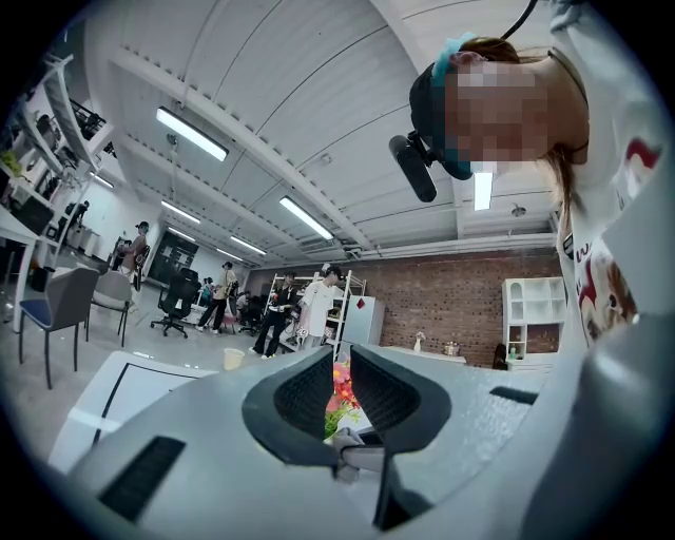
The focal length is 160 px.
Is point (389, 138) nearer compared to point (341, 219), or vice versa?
point (389, 138)

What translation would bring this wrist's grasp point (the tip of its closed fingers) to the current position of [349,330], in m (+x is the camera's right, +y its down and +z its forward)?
(0.179, 1.096, 2.698)

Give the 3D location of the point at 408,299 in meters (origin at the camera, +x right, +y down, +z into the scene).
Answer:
(1.367, 0.611, 2.975)

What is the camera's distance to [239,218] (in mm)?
3926

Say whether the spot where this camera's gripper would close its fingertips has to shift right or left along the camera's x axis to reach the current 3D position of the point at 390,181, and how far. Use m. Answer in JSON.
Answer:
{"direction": "right", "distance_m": 0.727}

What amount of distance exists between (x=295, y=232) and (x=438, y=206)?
3.367m

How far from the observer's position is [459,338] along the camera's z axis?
218.5 centimetres

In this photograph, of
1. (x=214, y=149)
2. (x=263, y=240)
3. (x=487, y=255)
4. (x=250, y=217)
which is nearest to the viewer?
(x=214, y=149)

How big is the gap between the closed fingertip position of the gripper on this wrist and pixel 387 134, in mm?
2098

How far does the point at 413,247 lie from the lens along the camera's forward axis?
2.946 metres

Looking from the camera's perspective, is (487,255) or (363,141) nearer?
(363,141)

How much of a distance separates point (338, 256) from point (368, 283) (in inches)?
46.86

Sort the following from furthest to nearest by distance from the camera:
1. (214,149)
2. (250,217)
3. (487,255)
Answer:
(250,217) → (487,255) → (214,149)

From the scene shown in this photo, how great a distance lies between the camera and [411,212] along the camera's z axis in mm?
2504

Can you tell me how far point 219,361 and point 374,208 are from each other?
3505 mm

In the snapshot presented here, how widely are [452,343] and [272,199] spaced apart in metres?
4.279

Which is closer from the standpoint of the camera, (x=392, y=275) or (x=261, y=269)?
(x=392, y=275)

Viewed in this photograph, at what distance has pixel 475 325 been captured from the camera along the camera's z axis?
209.4cm

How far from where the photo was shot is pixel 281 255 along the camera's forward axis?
547.1cm

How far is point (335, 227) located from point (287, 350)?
3.185m

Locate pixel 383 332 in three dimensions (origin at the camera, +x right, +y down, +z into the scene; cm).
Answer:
(88.7, 130.9, 303.1)

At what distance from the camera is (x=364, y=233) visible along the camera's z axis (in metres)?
3.509

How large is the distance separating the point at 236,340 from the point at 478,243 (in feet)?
17.078

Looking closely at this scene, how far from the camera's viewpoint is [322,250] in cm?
413.3

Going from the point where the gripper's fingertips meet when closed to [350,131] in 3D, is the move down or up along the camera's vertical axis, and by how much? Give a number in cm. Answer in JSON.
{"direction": "up", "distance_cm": 161.7}

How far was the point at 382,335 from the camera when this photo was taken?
3016 millimetres

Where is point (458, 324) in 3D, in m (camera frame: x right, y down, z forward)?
(2.025, 0.961, 2.271)
